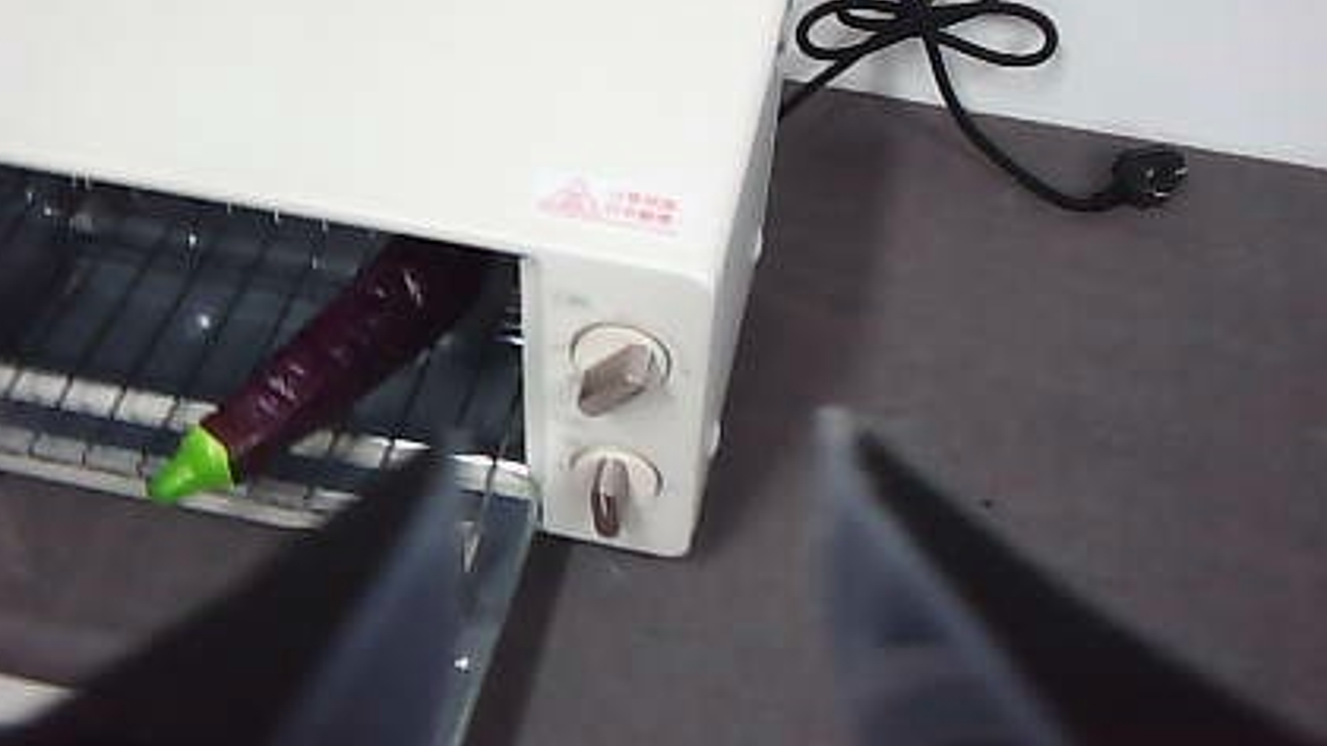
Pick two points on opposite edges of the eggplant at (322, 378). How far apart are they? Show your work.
Actual size ≈ 3.4 cm
Edge pixels: (289, 344), (348, 406)
Apparent size = sqrt((348 - 289)^2 + (406 - 344)^2) = 86 px
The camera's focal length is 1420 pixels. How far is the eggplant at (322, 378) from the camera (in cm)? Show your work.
Depth = focal length * actual size / apparent size = 1420 * 3.4 / 86 = 56.1 cm
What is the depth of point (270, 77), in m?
0.544
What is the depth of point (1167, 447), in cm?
69.8
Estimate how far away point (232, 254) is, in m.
0.703
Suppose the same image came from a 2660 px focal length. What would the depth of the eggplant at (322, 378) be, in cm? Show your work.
Depth = focal length * actual size / apparent size = 2660 * 3.4 / 86 = 105.2 cm
